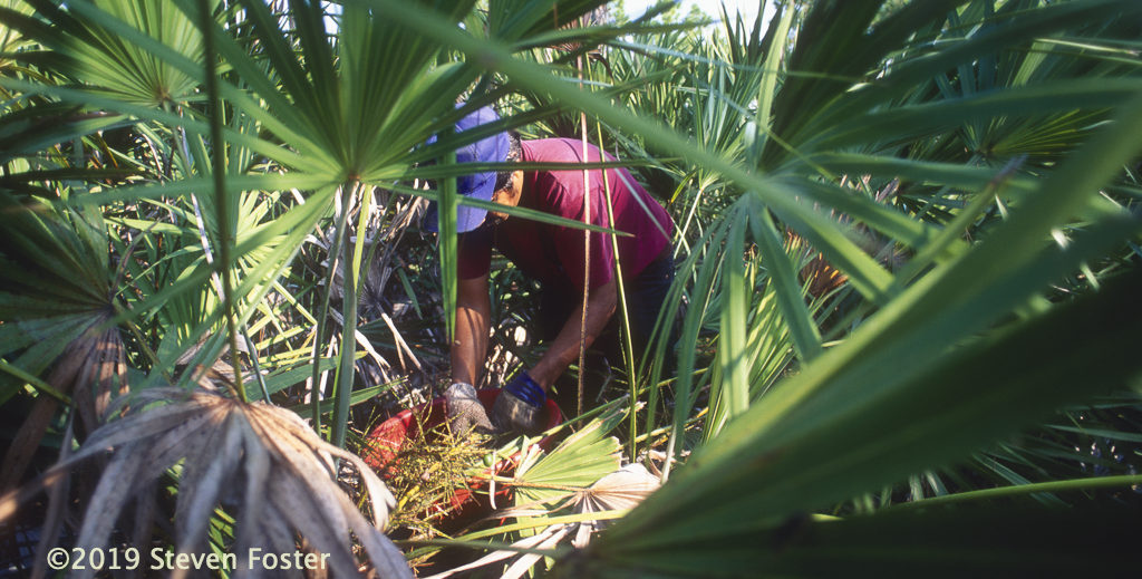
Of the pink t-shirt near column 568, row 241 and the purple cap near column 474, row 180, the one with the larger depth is the pink t-shirt.
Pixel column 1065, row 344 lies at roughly 0.391 meters from the camera.
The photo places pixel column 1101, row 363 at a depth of 0.387 meters.
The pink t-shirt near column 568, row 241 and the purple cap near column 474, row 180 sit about 0.303 meters from each other.
